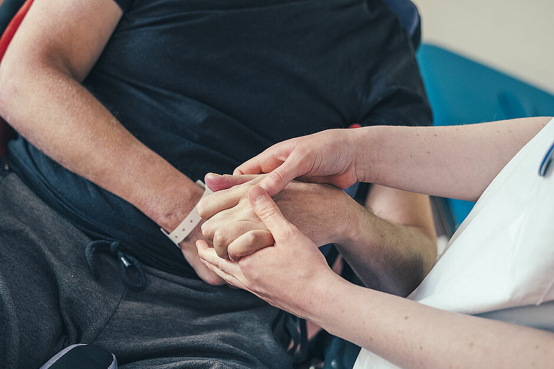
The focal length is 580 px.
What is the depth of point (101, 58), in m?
0.640
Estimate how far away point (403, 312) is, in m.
0.431
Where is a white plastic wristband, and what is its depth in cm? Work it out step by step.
Position in the image: (187, 220)
Edge pixels: (174, 243), (208, 188)
Size in the image = sqrt((208 - 174)^2 + (243 - 188)^2) = 65 px
Physical size: about 6.5 cm
Distance = focal length * physical size / size in the image = 580 * 6.5 / 65 = 58.0 cm
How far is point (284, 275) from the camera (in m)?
0.454
